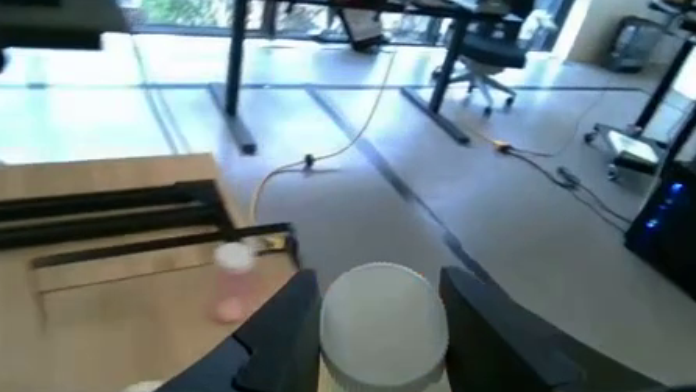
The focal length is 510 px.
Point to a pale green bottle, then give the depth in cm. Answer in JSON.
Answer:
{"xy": [379, 333], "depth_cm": 9.1}

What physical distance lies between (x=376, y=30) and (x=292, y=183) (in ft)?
6.842

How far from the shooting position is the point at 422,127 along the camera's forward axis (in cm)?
315.3

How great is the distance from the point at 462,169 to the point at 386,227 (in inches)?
31.53

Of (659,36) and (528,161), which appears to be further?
(659,36)

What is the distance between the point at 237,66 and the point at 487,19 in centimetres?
133.5

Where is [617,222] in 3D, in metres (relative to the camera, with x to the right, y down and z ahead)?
(1.421, 0.141, 2.700)

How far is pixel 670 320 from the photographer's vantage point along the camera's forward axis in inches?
83.15

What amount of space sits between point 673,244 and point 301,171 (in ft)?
5.760

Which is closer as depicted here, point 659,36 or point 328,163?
point 328,163

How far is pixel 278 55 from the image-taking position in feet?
11.829

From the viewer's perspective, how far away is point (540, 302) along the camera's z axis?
203.3 cm

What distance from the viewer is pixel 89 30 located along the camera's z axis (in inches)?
32.55

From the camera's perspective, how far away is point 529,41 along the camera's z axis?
146.02 inches

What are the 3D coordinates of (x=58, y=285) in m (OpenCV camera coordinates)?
(-0.321, 0.099, 0.547)

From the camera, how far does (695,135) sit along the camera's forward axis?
2813mm

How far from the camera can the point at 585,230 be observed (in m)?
2.569

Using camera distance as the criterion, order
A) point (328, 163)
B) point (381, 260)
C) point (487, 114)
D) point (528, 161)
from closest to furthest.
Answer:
1. point (381, 260)
2. point (328, 163)
3. point (528, 161)
4. point (487, 114)
